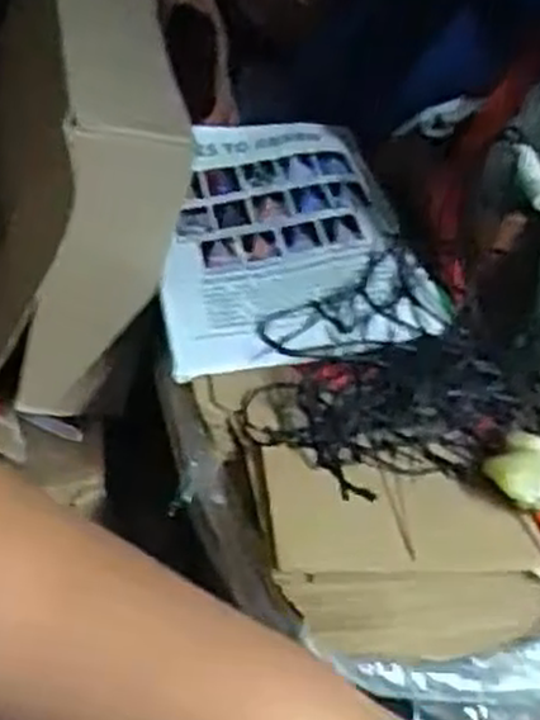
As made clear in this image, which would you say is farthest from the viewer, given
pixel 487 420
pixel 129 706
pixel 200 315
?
pixel 200 315

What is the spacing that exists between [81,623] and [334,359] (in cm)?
28.3

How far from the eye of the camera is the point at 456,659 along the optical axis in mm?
457

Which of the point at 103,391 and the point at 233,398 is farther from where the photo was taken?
the point at 103,391

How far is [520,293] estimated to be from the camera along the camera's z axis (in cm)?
53.8

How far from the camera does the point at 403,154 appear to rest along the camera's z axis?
2.191 ft

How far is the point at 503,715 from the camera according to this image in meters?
0.444

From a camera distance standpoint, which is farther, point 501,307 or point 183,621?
point 501,307

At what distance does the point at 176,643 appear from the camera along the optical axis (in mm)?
274

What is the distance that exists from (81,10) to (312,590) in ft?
1.351

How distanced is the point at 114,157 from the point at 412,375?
242 mm

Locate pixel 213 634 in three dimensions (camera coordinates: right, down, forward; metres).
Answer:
(-0.016, 0.081, 0.276)

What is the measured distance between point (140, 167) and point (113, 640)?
39.7cm

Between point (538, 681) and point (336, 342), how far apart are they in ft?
0.683

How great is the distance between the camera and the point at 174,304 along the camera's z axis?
58.4 centimetres

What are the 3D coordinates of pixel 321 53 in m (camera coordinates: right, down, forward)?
(0.052, -0.316, 1.078)

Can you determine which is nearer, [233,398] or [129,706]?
[129,706]

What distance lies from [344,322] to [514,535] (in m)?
0.157

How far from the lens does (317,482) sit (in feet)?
1.584

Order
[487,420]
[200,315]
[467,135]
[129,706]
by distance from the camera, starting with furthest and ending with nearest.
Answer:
[467,135] → [200,315] → [487,420] → [129,706]

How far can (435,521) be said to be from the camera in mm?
475

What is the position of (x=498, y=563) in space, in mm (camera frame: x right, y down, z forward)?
(107, 96, 450)

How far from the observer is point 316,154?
0.692m
